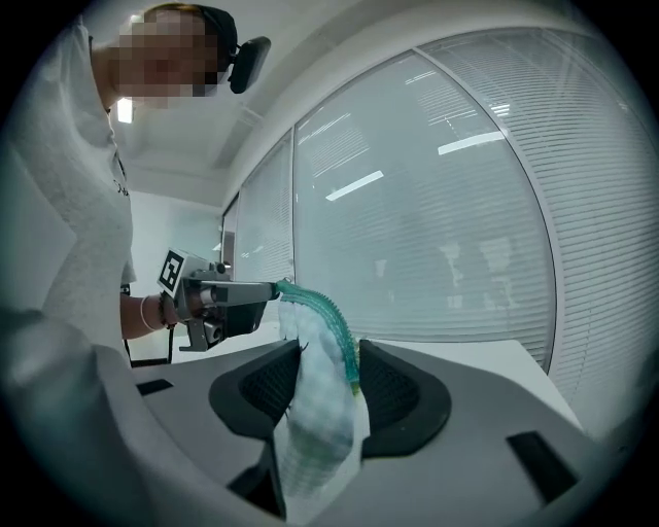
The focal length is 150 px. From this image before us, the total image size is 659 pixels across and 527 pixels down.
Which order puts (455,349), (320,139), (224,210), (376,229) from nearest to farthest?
(455,349) < (376,229) < (320,139) < (224,210)

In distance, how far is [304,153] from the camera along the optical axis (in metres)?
0.912

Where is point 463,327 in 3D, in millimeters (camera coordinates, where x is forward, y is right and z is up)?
(378, 416, -194)

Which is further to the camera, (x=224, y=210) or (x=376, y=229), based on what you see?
(x=224, y=210)

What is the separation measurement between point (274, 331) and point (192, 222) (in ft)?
8.001

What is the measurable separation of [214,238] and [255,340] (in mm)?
2335

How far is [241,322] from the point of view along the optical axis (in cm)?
22.5

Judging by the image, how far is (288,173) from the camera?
3.303 feet

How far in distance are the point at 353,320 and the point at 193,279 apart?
57.8 centimetres

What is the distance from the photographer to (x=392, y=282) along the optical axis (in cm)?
53.7

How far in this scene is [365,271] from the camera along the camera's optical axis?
0.609m

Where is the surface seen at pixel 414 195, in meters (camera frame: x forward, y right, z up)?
(0.493, 0.303, 0.255)

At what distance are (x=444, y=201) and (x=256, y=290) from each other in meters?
0.587

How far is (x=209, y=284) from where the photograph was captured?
0.177 meters

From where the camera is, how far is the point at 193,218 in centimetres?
192.4

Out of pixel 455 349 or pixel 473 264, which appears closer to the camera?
pixel 455 349

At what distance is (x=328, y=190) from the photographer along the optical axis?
75.1 centimetres
